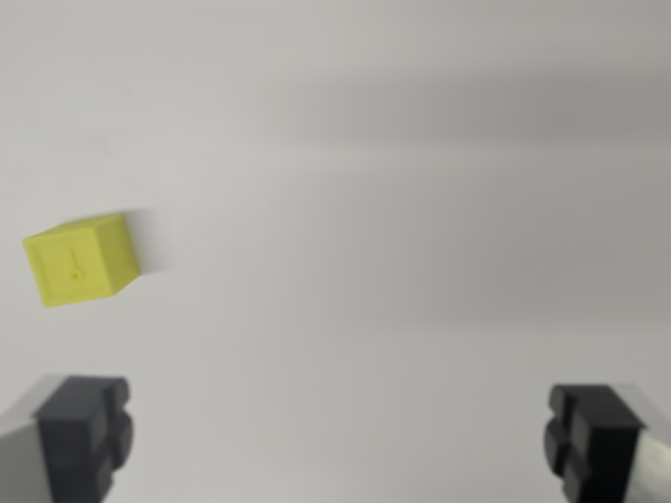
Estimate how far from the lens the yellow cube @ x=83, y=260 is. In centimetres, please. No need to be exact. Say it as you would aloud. thirty-nine centimetres
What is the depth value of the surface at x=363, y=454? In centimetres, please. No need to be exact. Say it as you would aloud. forty-nine centimetres
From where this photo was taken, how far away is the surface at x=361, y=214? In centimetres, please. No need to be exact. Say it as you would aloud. forty-four centimetres
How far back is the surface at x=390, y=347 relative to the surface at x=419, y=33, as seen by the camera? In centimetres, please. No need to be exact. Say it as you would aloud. six centimetres
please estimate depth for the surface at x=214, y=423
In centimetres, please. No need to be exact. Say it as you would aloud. forty-eight centimetres
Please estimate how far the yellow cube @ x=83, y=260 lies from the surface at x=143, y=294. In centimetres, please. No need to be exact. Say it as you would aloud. seven centimetres
